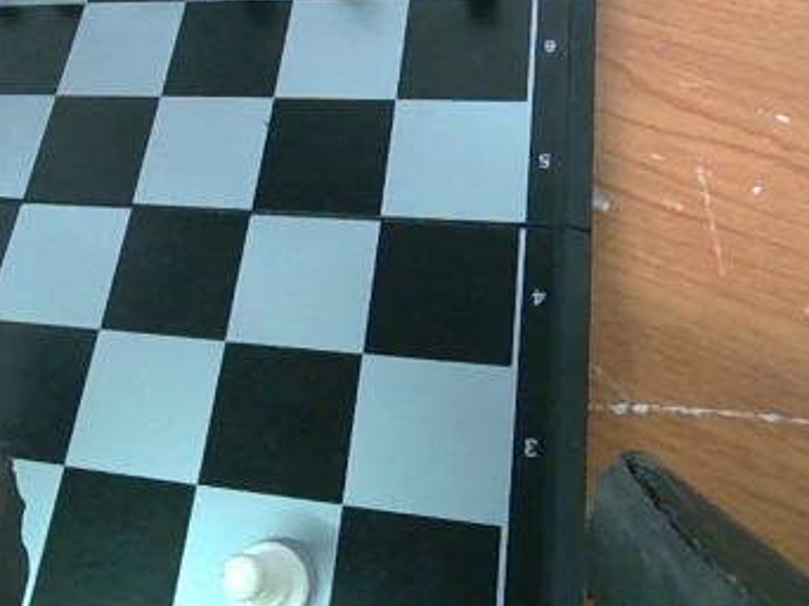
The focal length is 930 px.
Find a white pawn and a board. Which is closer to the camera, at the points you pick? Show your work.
White pawn: at (266, 581), depth ≈ 17.5 cm
Board: at (240, 249), depth ≈ 21.8 cm
Compare the depths: 17.5 < 21.8
Answer: white pawn
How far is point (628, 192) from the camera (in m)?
0.220
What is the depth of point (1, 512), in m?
0.090
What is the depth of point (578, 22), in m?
0.228
